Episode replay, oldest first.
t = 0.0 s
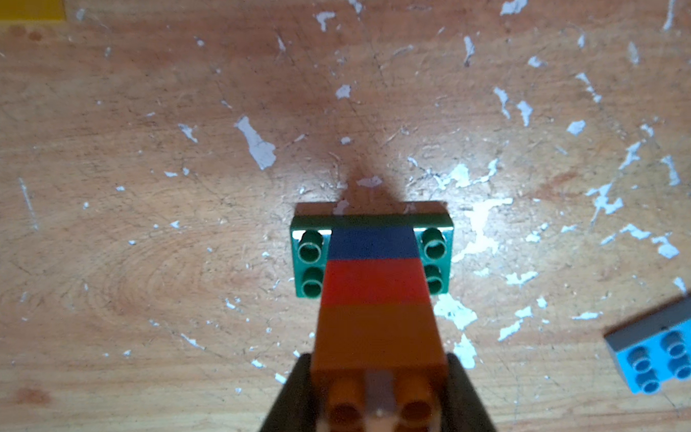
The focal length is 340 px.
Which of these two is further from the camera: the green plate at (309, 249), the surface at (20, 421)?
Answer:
surface at (20, 421)
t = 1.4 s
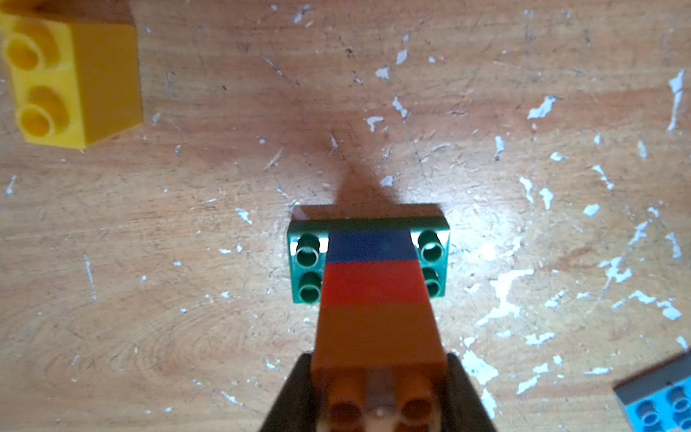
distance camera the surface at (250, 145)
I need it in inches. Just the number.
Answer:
5.2
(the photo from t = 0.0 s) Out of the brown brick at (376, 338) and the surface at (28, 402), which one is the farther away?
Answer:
surface at (28, 402)
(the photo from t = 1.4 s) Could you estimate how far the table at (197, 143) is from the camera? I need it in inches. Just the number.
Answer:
5.2
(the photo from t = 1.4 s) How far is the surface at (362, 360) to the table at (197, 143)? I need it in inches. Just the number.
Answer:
3.8
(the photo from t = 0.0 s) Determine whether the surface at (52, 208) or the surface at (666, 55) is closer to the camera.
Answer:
surface at (666, 55)
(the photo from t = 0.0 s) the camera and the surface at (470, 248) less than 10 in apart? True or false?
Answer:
true
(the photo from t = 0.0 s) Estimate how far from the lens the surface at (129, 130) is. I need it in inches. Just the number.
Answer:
5.0
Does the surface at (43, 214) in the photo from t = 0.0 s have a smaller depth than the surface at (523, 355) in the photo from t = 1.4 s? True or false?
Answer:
true
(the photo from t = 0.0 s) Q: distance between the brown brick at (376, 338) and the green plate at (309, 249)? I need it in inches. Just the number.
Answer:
2.3
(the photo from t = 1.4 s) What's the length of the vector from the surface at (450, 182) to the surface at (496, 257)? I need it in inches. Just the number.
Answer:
1.6
